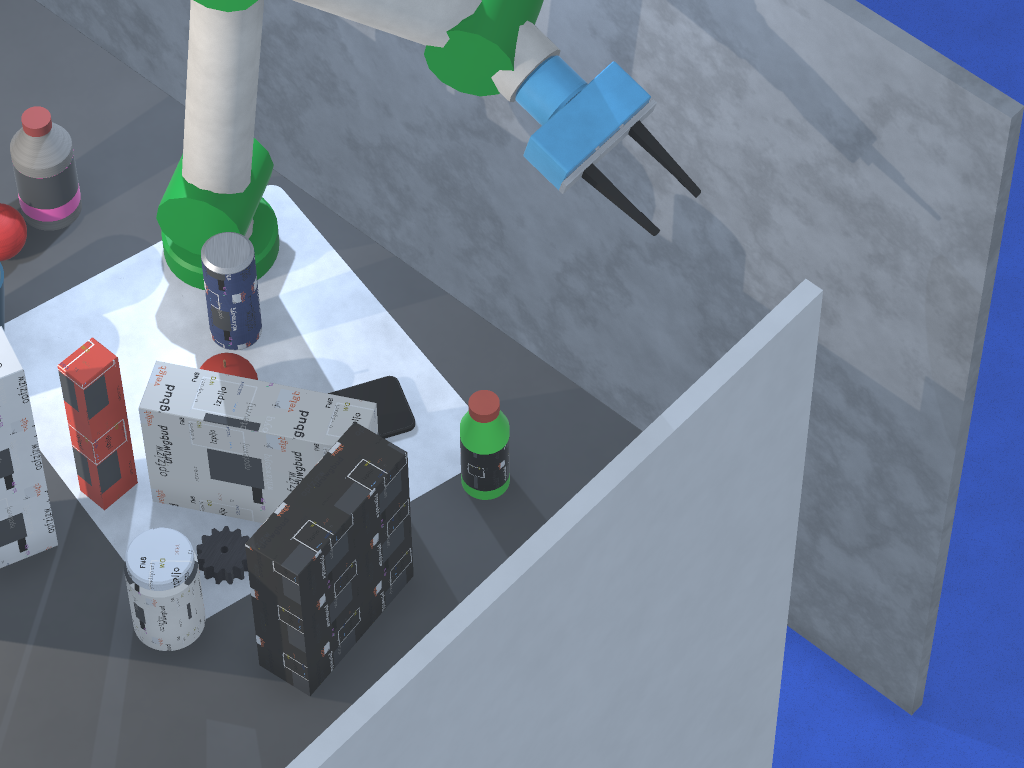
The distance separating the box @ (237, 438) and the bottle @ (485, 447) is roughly 0.8 ft.
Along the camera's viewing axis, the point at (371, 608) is 11.1 ft out.
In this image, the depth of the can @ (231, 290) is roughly 11.5 ft.
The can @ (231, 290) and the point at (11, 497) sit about 1.0 ft from each other.
